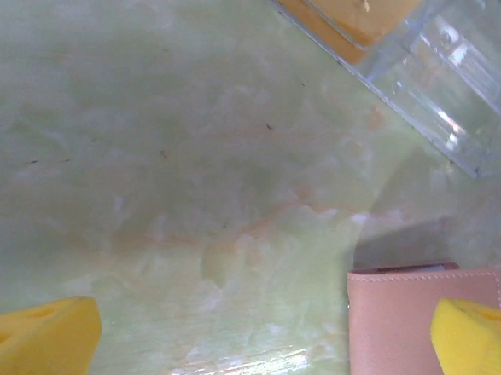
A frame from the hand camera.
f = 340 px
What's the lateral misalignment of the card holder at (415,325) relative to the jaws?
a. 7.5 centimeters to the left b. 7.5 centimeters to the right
b
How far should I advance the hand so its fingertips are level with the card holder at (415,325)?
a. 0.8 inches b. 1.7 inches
b
